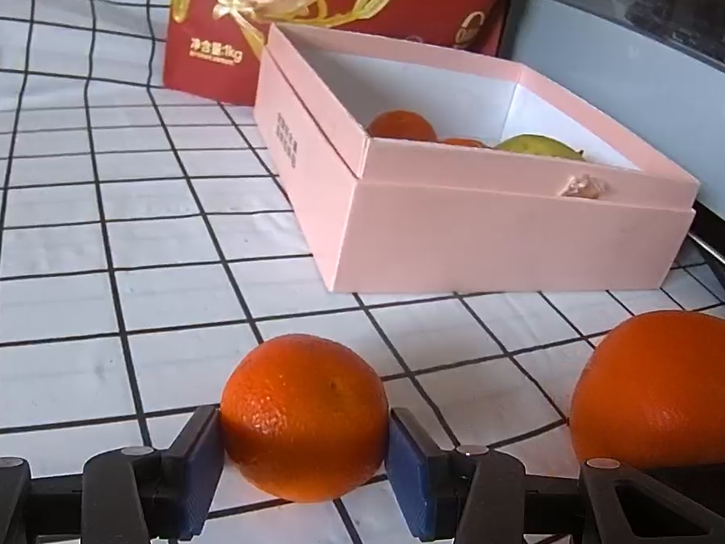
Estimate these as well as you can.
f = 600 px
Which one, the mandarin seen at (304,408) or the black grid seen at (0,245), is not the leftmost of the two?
the mandarin
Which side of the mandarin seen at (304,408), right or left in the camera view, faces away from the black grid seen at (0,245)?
right
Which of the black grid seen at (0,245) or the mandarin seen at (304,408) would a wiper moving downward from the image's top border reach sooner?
the black grid
